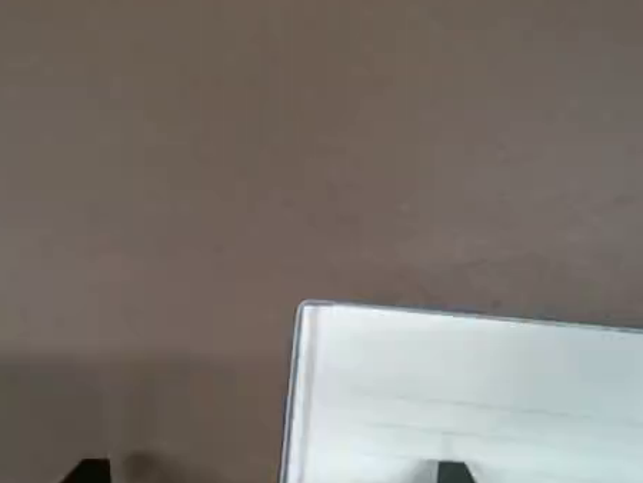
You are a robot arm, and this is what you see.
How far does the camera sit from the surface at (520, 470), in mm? I'd say 144 mm.
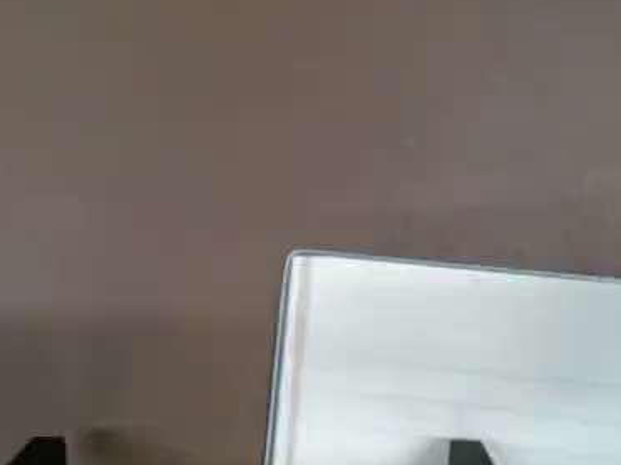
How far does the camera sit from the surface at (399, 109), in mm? I'd say 164 mm.
